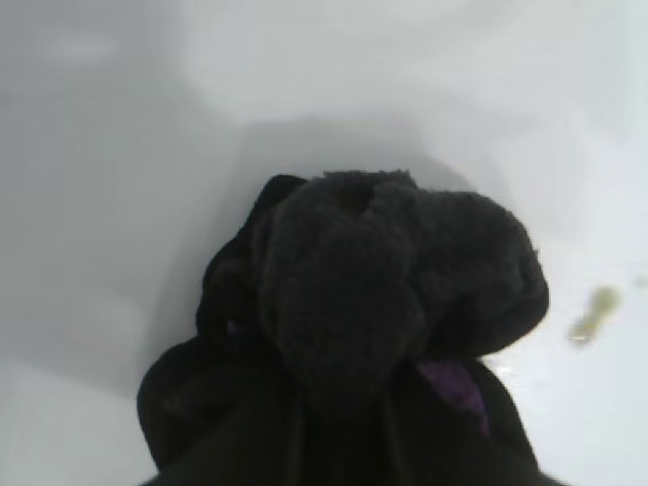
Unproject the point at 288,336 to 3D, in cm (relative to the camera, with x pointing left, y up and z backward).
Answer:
(0.8, -2.2, -10.9)

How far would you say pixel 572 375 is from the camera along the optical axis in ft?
0.50

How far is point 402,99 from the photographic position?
139 millimetres

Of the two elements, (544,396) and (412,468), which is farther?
(544,396)

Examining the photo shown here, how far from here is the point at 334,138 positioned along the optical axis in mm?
139

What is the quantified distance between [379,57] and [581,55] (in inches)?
2.14

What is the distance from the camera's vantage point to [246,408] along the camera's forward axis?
0.08 meters

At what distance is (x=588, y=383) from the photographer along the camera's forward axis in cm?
15.2

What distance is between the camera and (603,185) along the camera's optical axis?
14.4cm

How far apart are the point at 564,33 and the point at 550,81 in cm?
1.3

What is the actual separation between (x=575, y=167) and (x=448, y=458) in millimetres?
103

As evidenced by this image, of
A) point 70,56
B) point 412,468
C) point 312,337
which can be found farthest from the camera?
point 70,56

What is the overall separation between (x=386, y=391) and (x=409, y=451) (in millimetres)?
18

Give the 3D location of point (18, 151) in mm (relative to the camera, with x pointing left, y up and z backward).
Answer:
(80, 21, -135)

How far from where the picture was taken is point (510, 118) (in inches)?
5.55

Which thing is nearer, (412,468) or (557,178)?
(412,468)

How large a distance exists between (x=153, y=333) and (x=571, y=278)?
0.12 m

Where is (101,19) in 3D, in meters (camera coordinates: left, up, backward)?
(0.057, 0.054, -0.133)

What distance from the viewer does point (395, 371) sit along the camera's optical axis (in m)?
0.09

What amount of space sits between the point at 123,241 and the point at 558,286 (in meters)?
0.12

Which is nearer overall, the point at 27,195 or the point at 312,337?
the point at 312,337

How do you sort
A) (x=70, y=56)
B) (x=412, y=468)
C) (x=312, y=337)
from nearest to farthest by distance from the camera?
(x=412, y=468), (x=312, y=337), (x=70, y=56)

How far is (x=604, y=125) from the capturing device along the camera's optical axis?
0.14 meters
